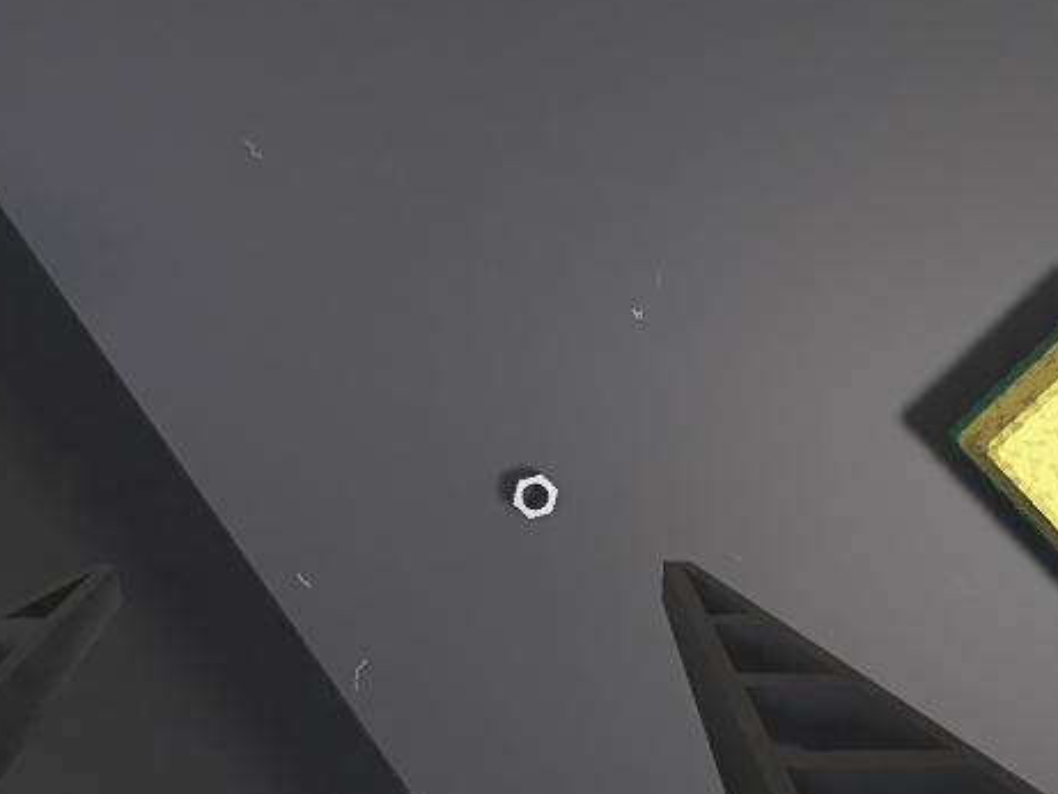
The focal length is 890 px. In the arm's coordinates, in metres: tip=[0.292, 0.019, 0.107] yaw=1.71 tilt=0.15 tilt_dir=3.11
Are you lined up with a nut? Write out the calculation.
Nut: pixel (533, 480)
Where the gripper would land: (430, 418)
Gap right in the image: about 0.033 m
Gap up in the image: about -0.020 m
Image right, in the arm's axes = (cos(yaw), sin(yaw)) = (cos(1.71), sin(1.71)) = (-0.139, 0.990)
Image up, in the arm's axes = (-sin(yaw), cos(yaw)) = (-0.990, -0.139)
Move = gap right * image right + gap up * image up = 0.033 * (-0.139, 0.990) + (-0.020) * (-0.990, -0.139) = (0.015, 0.035) m
New position = tip + move = (0.292, 0.019) + (0.015, 0.035) = (0.307, 0.054) m
Length of the move = sqrt(0.015^2 + 0.035^2) = 0.038 m
Lined up (within 0.02 m)? 0.038 >= 0.02, so no
